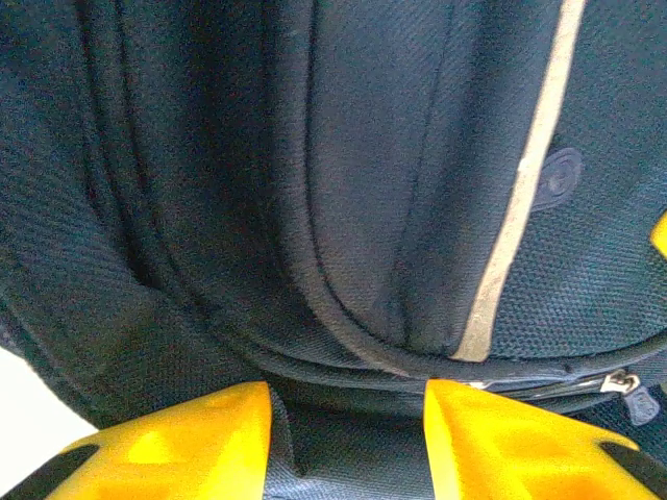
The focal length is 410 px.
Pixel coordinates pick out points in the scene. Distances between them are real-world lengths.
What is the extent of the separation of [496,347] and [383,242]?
0.04 m

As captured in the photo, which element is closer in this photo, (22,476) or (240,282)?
(240,282)

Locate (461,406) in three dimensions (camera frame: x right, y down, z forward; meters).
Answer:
(0.023, 0.029, 0.075)

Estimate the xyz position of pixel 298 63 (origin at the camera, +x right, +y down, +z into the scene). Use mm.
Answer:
(-7, -32, 70)

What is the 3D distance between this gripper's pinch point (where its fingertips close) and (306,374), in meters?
0.01

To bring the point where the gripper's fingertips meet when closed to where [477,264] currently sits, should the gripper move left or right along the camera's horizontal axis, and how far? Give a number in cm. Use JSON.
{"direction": "right", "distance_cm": 3.0}

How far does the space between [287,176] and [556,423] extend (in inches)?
2.53

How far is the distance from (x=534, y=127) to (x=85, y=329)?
0.307 feet

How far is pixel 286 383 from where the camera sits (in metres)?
0.10

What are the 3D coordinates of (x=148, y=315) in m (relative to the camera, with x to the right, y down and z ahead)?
(-0.036, 0.012, 0.077)

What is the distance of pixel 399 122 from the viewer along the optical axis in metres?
0.08

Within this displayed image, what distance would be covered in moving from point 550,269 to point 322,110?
7.1 centimetres

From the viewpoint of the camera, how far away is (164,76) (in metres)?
0.07

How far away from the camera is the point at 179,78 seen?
7.5cm

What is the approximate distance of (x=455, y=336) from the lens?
9.9cm

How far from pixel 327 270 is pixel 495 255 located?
0.04 meters

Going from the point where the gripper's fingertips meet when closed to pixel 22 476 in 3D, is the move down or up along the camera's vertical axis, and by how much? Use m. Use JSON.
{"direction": "down", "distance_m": 0.027}

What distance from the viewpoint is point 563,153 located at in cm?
9.6

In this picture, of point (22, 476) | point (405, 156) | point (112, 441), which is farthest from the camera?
point (22, 476)

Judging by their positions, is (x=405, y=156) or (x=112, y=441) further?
(x=405, y=156)

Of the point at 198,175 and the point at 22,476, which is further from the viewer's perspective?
the point at 22,476

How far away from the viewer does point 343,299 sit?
90 millimetres

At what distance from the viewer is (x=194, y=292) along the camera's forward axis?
0.282ft

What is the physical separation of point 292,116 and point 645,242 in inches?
4.45

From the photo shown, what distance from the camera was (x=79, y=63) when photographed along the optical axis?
0.225 ft

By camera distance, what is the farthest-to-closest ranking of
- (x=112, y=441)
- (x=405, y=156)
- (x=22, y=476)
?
(x=22, y=476) → (x=405, y=156) → (x=112, y=441)

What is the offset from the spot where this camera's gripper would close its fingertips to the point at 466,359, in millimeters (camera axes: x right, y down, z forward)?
(31, -7, 10)
